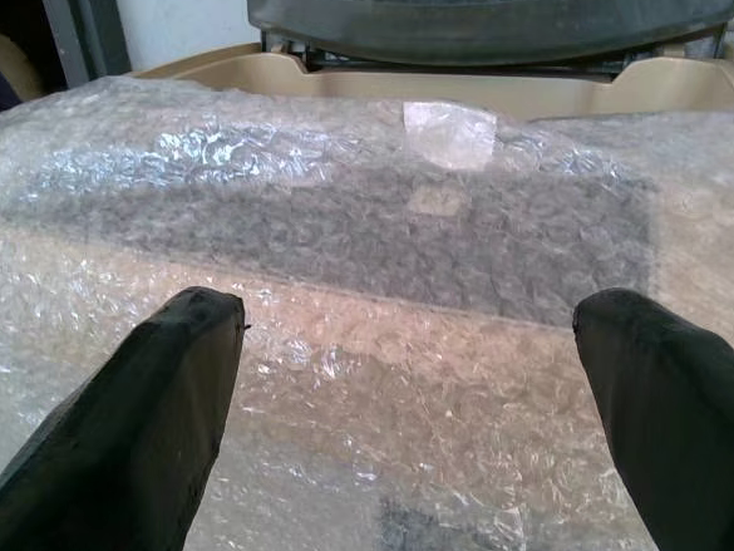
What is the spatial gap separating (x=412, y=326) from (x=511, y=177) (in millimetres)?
60

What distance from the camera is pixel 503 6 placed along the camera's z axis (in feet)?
1.457

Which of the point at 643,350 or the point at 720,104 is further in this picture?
the point at 720,104

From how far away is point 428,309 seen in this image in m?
0.143

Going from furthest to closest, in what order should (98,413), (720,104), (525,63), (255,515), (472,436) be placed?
(525,63)
(720,104)
(255,515)
(472,436)
(98,413)

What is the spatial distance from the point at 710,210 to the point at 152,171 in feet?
0.617

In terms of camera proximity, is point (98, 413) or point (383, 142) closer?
point (98, 413)

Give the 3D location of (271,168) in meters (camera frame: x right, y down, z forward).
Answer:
(-0.034, -0.038, 0.183)

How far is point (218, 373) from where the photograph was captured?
89 mm

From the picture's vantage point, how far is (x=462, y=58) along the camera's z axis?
47.9 centimetres

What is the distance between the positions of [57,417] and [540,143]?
15.4 centimetres

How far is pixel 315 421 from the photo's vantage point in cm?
15.5

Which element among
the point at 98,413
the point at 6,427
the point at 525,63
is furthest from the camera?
the point at 525,63

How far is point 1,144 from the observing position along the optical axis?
22.1cm

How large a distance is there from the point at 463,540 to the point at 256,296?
9.2cm

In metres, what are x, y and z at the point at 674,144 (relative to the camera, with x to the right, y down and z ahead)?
(0.103, -0.043, 0.169)

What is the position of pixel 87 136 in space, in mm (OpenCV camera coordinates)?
(-117, -58, 214)

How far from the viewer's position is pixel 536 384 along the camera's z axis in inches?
5.19

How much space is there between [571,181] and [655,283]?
4.0cm

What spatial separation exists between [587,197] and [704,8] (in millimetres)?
363

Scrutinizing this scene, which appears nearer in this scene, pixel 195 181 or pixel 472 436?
pixel 472 436

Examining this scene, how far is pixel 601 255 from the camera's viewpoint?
0.142 meters

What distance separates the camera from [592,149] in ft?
0.535
